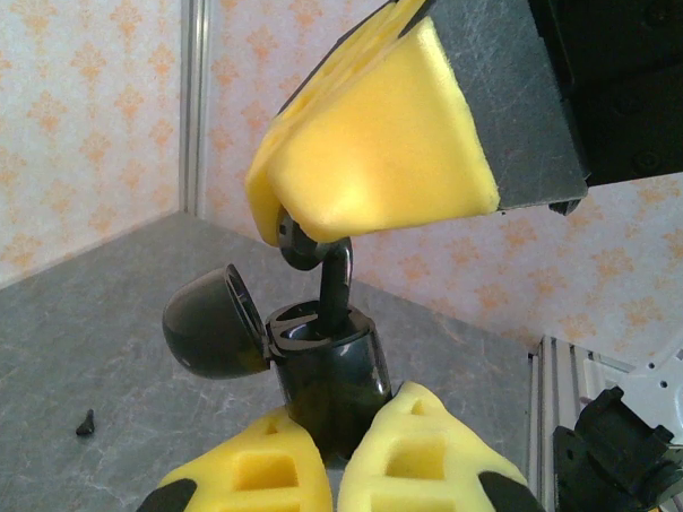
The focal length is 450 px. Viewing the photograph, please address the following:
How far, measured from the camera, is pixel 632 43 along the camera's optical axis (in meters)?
0.096

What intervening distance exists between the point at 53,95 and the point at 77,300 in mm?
282

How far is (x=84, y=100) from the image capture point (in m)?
0.638

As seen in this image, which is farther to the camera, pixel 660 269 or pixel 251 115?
pixel 251 115

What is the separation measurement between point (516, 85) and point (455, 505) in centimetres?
7.3

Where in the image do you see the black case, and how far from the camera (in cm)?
(327, 381), 8.9 cm

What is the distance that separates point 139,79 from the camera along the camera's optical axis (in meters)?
0.718

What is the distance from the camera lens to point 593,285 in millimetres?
702

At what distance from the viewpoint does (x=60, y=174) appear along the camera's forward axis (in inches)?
25.30

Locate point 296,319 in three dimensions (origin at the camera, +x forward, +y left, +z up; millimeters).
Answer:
(103, 10, -15)

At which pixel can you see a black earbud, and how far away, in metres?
(331,274), 0.091 metres

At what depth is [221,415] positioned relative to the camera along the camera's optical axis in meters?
0.492

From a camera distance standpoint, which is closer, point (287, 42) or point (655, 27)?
point (655, 27)

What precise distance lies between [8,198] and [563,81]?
69.3 cm

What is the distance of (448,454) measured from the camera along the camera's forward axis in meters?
0.074

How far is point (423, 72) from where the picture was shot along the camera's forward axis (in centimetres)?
7.2

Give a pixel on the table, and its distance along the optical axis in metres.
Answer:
(78, 313), 0.586 metres

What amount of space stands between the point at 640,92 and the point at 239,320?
10.1 cm

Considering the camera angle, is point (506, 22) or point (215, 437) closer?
point (506, 22)

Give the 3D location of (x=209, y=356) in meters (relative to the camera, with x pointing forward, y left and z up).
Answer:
(0.099, 0.029, -0.022)
